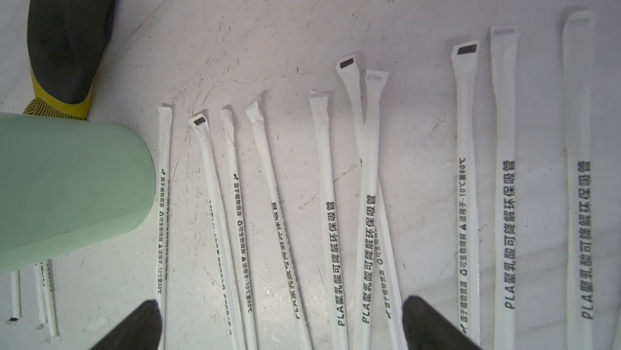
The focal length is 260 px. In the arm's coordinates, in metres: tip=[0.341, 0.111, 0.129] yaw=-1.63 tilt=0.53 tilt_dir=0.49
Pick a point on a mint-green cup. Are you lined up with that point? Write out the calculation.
Mint-green cup: pixel (31, 186)
Going straight down, the gripper lands at: (322, 233)
Error right in the image ≈ -0.161 m
Error up in the image ≈ 0.037 m
Image right, in the arm's axes = (cos(yaw), sin(yaw)) = (cos(-1.63), sin(-1.63)) = (-0.059, -0.998)
Image up, in the arm's axes = (-sin(yaw), cos(yaw)) = (0.998, -0.059)
Move = error right · image right + error up · image up = -0.161 · (-0.059, -0.998) + 0.037 · (0.998, -0.059) = (0.046, 0.158) m
New position = tip + move = (0.341, 0.111) + (0.046, 0.158) = (0.387, 0.269) m
Length of the move = √(0.046² + 0.158²) = 0.165 m
Lined up (within 0.02 m)? 0.165 ≥ 0.02, so no
